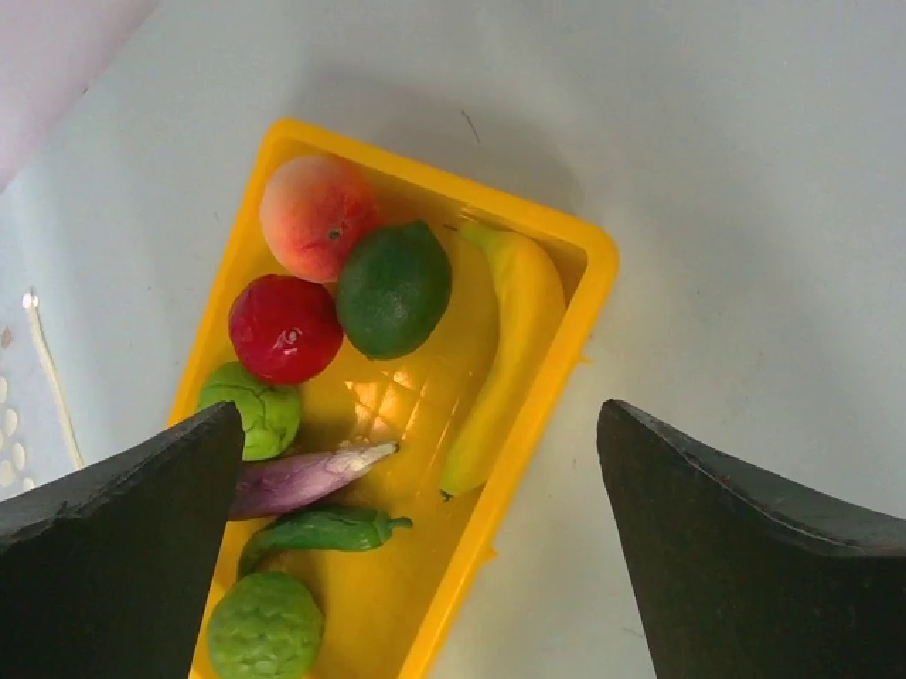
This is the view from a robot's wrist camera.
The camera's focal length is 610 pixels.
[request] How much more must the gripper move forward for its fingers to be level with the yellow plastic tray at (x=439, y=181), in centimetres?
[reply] 18.6 cm
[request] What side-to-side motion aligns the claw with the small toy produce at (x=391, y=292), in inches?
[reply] left: 0.6 in
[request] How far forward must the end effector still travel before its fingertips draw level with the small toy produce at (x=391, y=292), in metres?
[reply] 0.154 m
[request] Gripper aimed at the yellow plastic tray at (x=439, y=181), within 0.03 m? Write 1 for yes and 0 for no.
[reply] 0
